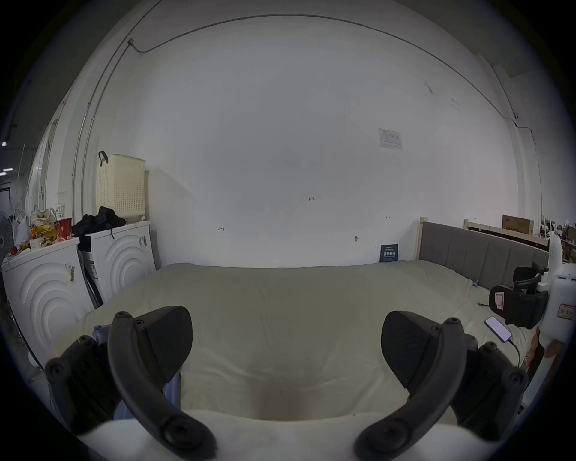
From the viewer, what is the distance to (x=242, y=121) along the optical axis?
1050 mm

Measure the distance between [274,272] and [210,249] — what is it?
0.53m

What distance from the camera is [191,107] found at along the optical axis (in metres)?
1.01

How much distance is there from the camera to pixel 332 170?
1119 millimetres

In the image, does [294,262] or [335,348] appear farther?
[294,262]

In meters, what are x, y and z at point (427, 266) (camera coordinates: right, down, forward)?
(0.970, 0.248, 0.918)

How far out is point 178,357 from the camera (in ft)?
0.19

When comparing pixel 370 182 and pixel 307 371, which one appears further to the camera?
pixel 370 182

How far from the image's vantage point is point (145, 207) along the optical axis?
1126 millimetres

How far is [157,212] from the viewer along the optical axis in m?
1.14

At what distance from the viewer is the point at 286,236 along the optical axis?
3.869 feet

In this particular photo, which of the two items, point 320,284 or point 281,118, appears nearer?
point 320,284

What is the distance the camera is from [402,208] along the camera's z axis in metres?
1.16

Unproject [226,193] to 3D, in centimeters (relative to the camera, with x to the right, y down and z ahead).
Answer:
(-43.6, -26.4, 113.1)

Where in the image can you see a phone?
(498, 329)

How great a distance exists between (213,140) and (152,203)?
0.73 metres

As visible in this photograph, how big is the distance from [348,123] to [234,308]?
1.38 meters

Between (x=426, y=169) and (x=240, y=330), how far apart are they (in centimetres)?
175.6
